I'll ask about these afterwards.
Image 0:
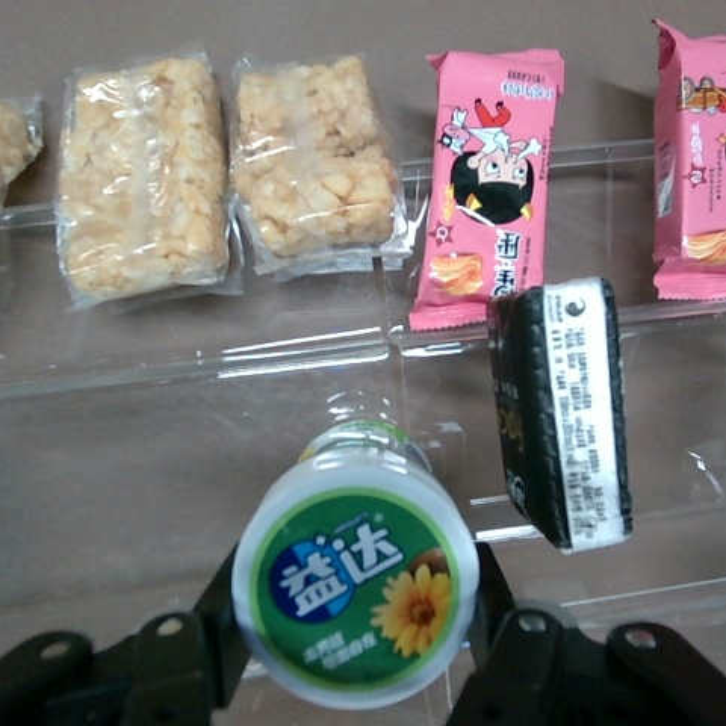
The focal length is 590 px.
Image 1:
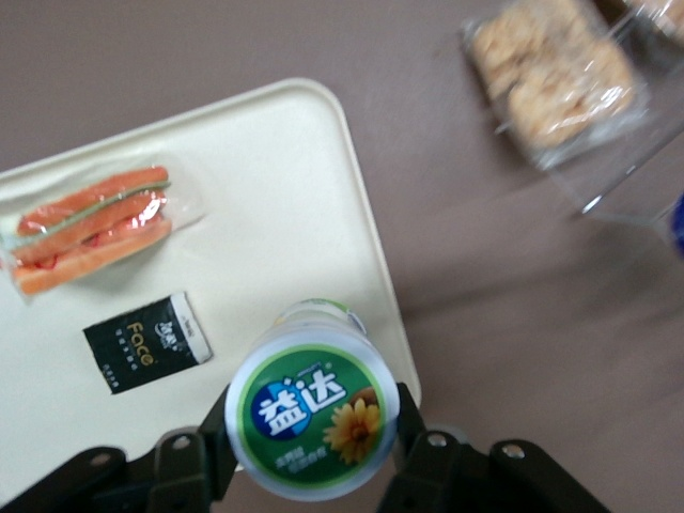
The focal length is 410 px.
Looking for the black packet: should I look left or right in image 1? left
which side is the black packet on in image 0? right
